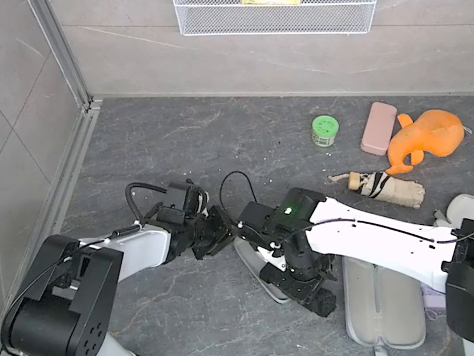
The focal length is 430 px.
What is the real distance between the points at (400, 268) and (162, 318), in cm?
53.7
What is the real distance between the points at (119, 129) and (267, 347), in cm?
67.8
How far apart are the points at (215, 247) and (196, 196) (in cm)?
13.0
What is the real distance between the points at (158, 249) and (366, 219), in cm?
32.8
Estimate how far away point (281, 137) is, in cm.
114.4
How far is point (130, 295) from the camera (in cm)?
87.8
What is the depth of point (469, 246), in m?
0.517
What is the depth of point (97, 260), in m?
0.485
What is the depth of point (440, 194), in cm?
103.2
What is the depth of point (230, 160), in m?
1.096
